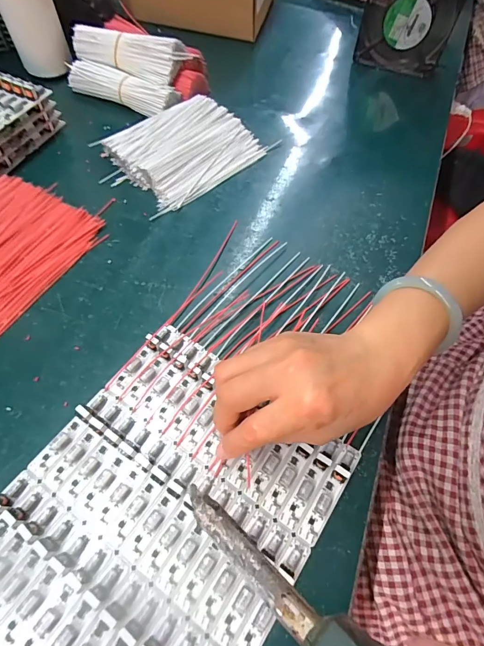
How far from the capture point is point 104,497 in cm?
25.1

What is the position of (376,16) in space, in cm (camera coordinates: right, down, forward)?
(18.2, -41.5, 49.9)

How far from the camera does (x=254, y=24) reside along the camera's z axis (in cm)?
55.4

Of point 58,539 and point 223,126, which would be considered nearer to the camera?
point 58,539

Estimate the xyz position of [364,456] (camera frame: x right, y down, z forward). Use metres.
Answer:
(0.093, 0.102, 0.270)

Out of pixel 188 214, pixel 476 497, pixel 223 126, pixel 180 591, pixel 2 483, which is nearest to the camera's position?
pixel 180 591

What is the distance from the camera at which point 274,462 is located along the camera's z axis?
0.26 metres

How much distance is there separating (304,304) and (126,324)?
0.16 m

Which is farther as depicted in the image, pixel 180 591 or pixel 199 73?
pixel 199 73

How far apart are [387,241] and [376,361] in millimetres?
197

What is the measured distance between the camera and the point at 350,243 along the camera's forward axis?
0.38 m

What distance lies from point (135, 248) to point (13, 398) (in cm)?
17.0

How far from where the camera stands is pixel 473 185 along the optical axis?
2.377 feet

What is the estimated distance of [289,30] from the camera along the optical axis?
0.58 m

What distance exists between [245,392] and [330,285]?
0.557 feet

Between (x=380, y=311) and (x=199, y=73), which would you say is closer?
(x=380, y=311)

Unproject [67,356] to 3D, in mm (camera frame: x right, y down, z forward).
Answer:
(-145, 28, 304)

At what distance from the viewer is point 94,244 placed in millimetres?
367

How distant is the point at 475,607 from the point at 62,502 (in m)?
0.33

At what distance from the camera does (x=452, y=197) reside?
2.381ft

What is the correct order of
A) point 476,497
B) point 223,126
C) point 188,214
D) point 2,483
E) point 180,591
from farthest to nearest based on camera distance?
point 223,126
point 188,214
point 476,497
point 2,483
point 180,591

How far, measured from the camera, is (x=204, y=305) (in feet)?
1.09
